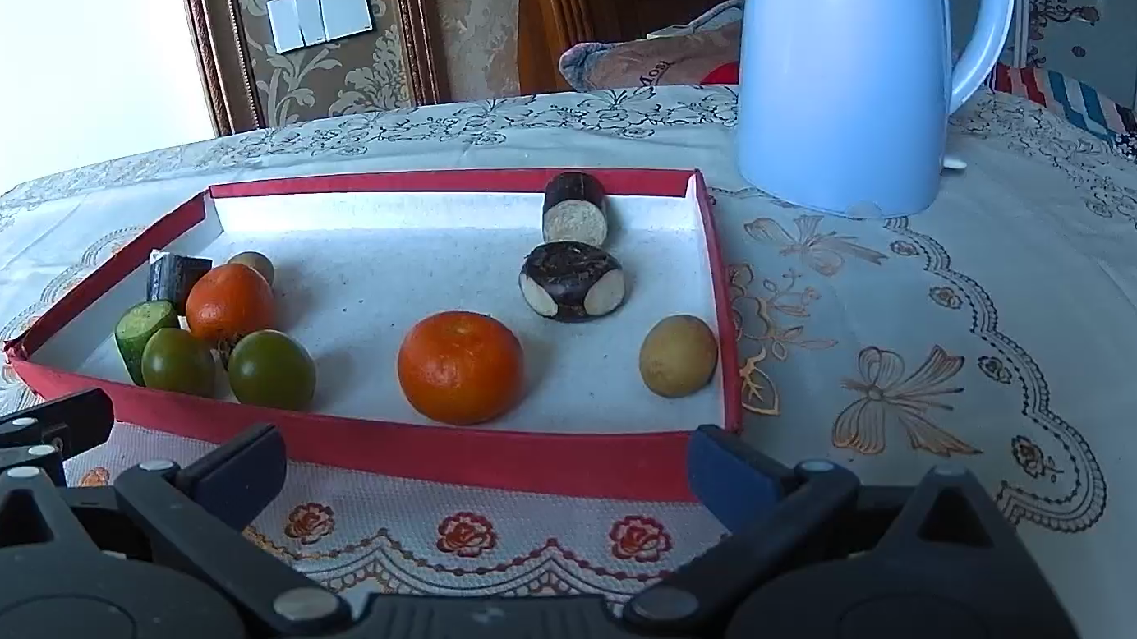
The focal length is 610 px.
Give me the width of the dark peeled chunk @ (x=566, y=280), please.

4 cm

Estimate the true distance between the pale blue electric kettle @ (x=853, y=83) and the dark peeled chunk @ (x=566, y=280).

21 cm

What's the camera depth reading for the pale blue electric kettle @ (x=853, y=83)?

29 cm

